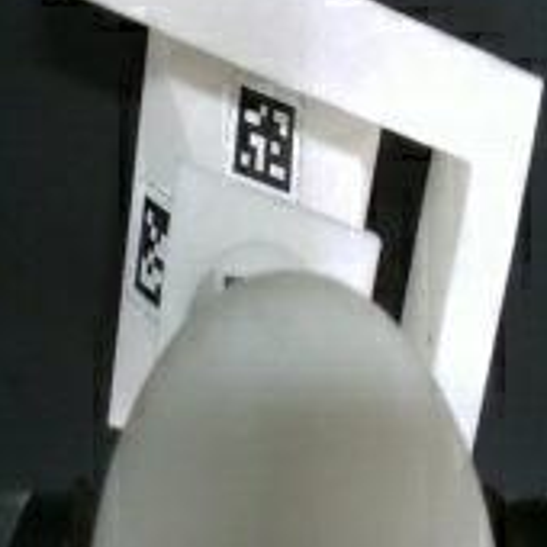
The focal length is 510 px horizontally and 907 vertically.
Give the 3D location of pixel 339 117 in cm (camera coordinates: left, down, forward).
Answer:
(-2.4, -3.2, 18.4)

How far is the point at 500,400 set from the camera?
0.23m

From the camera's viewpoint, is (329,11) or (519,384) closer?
(329,11)

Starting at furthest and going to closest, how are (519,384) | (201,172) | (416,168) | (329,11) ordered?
(519,384) → (416,168) → (329,11) → (201,172)

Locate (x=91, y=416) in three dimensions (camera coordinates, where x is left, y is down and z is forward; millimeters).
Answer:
(73, 32, 203)

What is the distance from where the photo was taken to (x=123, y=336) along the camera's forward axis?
188 millimetres

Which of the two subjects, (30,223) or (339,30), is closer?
(339,30)

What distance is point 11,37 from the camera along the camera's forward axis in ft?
0.58

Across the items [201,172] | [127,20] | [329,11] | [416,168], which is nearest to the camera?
[201,172]

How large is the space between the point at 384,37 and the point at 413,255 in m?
0.06

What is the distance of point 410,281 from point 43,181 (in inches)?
5.68

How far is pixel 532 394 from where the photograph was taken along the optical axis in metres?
0.23

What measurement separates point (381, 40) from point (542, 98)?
0.08 m

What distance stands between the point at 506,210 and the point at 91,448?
165 mm

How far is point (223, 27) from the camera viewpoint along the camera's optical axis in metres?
0.16

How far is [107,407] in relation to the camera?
203mm

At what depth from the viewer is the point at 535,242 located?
21.7 centimetres

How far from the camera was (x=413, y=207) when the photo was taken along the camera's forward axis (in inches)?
8.14

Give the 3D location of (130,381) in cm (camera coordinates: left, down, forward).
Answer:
(5.4, 2.3, 19.1)

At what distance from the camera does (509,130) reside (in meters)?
0.17

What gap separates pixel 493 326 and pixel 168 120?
0.400 feet

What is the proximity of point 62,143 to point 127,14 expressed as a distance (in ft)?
0.16

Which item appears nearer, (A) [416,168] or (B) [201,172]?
(B) [201,172]
